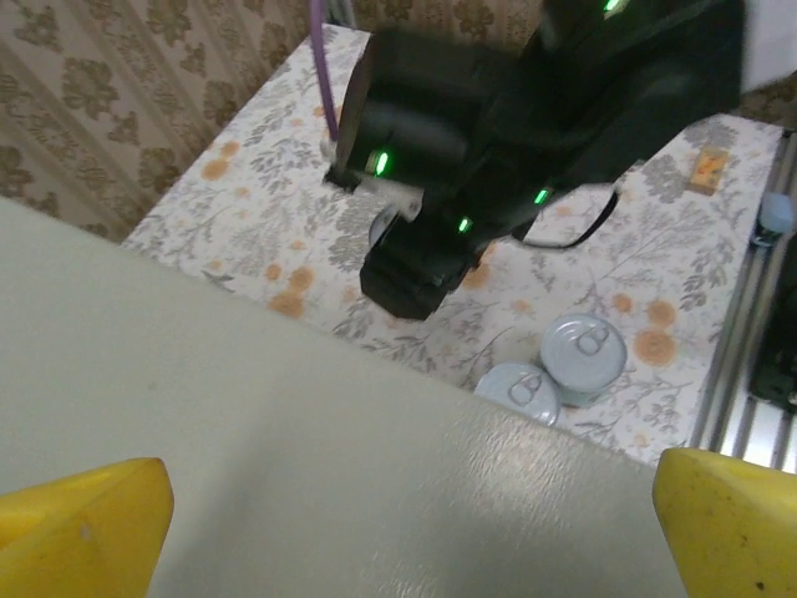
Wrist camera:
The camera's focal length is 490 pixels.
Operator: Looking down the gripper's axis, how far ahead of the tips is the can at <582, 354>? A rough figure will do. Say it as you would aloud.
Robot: Thirty centimetres.
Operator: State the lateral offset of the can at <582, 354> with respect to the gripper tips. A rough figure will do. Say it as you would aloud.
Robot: Right by sixteen centimetres.
